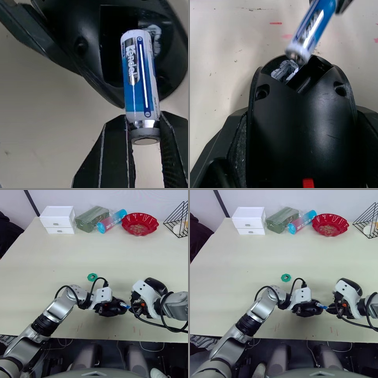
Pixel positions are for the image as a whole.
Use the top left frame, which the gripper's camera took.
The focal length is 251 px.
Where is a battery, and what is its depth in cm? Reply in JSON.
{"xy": [139, 86], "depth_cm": 10.0}
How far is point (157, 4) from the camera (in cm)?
12.4
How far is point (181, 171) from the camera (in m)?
0.064
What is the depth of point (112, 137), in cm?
7.9
